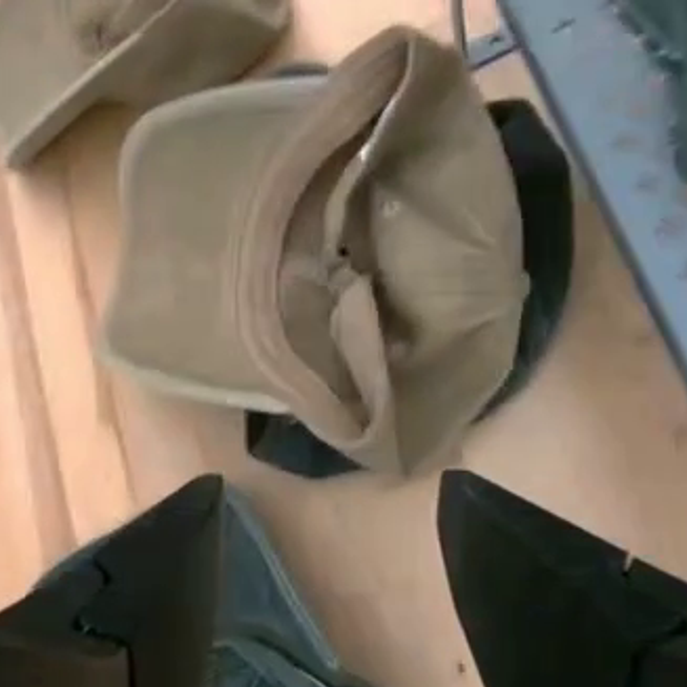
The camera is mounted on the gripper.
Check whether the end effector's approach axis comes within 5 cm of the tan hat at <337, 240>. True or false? true
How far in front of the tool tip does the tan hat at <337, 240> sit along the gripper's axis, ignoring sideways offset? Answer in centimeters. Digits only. 24.5
